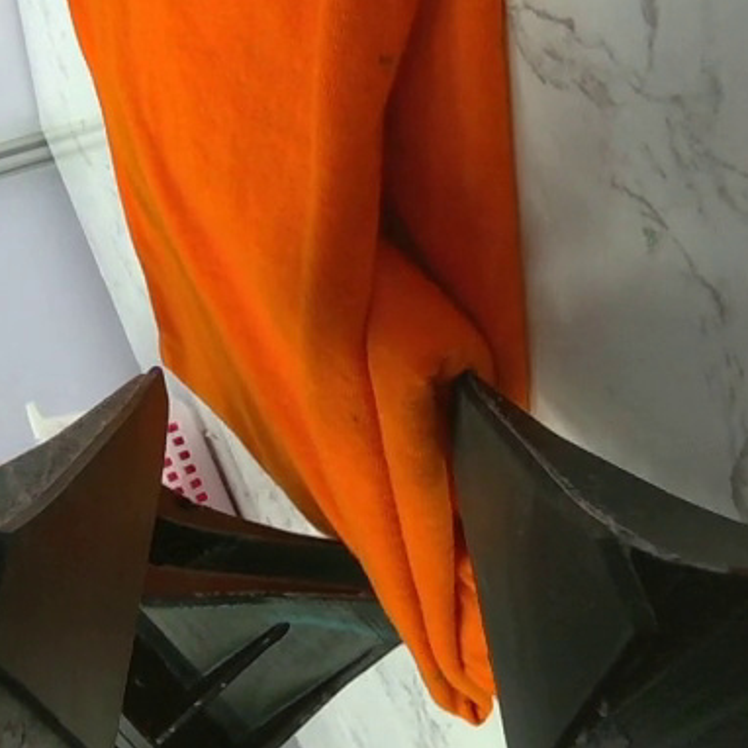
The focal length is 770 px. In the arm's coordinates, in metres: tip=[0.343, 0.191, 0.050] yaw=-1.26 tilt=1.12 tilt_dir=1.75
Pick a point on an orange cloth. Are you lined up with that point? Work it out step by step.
Orange cloth: pixel (288, 24)
Where the gripper would land, going straight down: (336, 377)
Error right in the image ~ -0.038 m
Error up in the image ~ 0.055 m
Image right, in the arm's axes = (cos(yaw), sin(yaw)) = (cos(-1.26), sin(-1.26)) = (0.306, -0.952)
Image up, in the arm's axes = (-sin(yaw), cos(yaw)) = (0.952, 0.306)
Move = error right * image right + error up * image up = -0.038 * (0.306, -0.952) + 0.055 * (0.952, 0.306) = (0.041, 0.053) m
New position = tip + move = (0.343, 0.191) + (0.041, 0.053) = (0.384, 0.244) m
Length of the move = sqrt(0.041**2 + 0.053**2) = 0.067 m
Lined up (within 0.02 m)? 0.067 >= 0.02, so no
